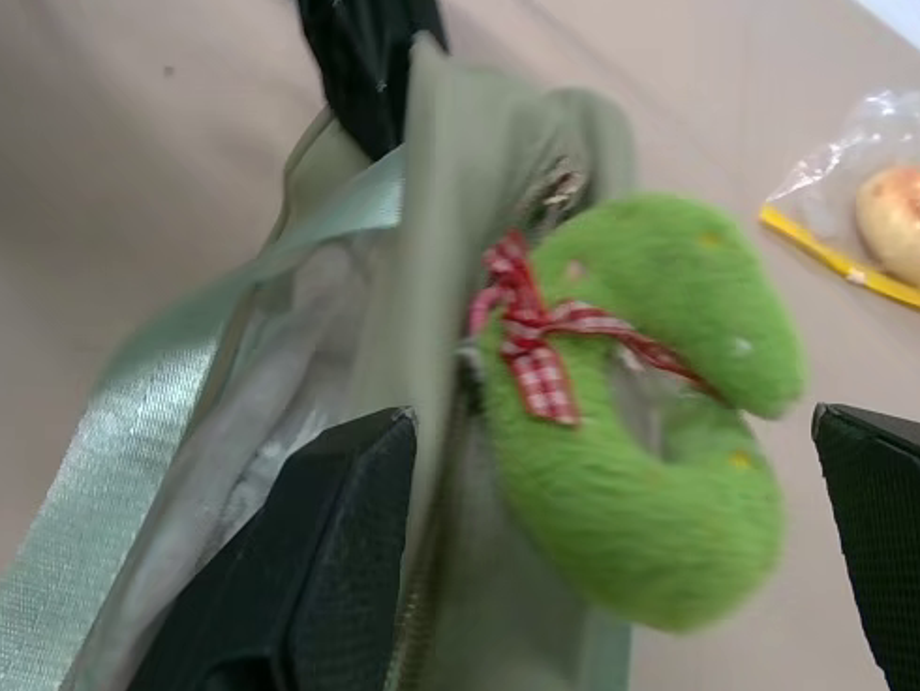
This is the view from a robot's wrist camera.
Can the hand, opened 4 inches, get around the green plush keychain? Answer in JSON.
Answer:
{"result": true}
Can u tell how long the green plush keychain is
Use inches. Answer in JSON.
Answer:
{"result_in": 2.6}
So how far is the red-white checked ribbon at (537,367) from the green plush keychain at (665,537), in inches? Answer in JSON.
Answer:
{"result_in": 1.2}
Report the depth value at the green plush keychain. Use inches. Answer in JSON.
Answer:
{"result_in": 3.8}
